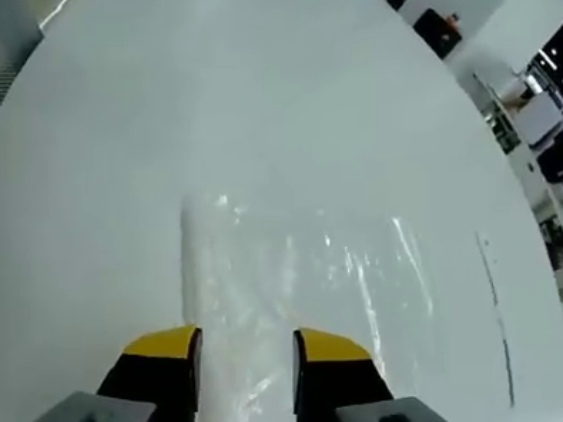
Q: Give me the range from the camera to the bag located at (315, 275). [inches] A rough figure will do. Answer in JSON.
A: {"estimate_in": 8}
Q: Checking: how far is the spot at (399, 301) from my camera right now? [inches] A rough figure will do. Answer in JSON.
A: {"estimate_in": 10}
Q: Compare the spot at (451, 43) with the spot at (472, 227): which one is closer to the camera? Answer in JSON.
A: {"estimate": "spot at (472, 227)"}
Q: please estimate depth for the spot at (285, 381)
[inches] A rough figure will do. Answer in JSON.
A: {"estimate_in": 7}
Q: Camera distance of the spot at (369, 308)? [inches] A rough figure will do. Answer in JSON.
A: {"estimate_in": 9}
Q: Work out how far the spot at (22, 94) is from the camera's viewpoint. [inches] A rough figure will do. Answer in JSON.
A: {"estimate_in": 6}
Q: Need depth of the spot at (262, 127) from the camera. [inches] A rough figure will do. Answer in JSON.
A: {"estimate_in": 10}
